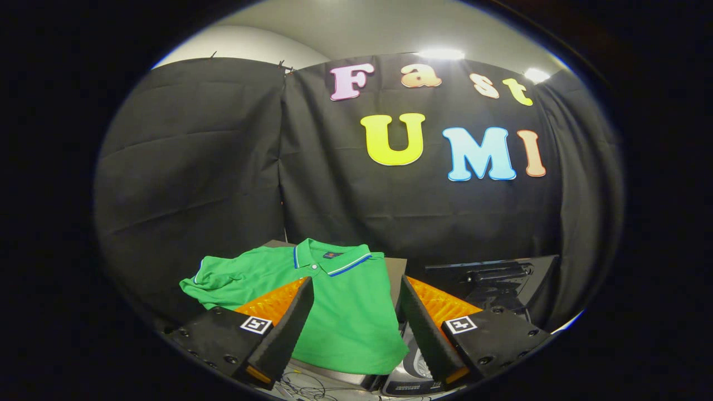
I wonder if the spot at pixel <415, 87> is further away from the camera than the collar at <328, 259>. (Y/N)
Y
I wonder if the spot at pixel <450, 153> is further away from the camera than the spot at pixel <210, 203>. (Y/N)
Y
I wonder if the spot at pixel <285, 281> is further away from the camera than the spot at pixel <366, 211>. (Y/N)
N
